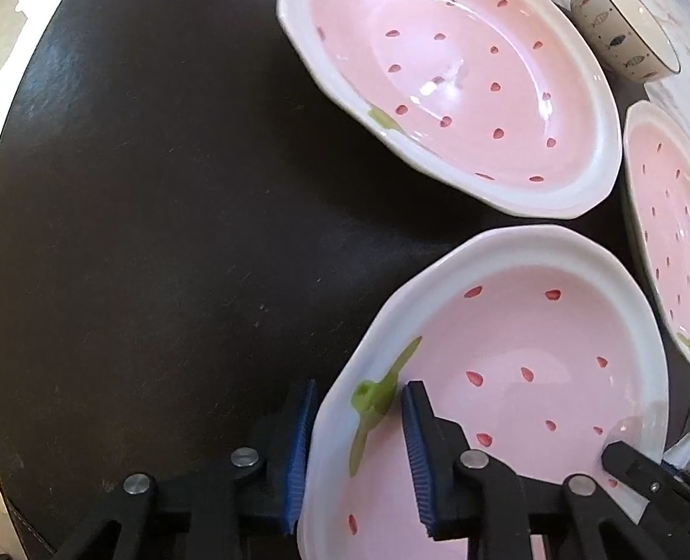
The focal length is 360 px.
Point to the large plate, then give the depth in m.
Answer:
[462, 79], 0.155 m

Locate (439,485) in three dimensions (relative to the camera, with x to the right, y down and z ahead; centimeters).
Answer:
(2.0, 4.5, 6.8)

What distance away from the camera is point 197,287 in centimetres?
12.6

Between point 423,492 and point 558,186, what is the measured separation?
138 mm

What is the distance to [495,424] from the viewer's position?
0.132m

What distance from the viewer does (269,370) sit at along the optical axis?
0.422 ft

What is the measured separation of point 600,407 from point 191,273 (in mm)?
199

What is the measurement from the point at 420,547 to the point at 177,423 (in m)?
0.108

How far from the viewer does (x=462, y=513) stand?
0.199 ft

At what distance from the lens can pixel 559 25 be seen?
0.511 ft

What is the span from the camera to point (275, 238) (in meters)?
0.135

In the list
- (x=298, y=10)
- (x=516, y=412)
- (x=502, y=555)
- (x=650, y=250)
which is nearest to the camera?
(x=502, y=555)

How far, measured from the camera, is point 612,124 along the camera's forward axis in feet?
0.490

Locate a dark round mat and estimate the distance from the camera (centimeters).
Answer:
[149, 203], 12.5 centimeters

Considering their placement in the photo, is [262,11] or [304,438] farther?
[262,11]

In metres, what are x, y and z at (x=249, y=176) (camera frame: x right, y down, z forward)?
(-0.037, -0.041, 0.135)

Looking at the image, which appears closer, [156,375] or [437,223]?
[156,375]

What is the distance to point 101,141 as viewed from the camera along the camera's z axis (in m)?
0.122

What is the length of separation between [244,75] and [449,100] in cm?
9.5
